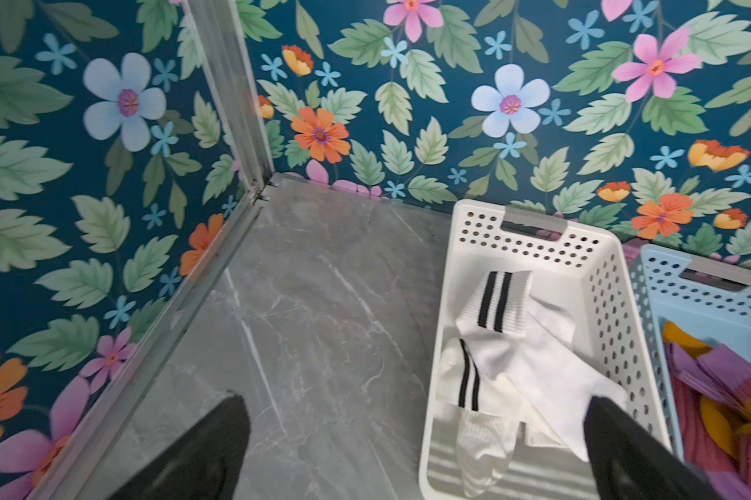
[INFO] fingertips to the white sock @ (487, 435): 274 millimeters
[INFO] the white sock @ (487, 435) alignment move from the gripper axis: 59 millimeters to the right, 228 millimeters down
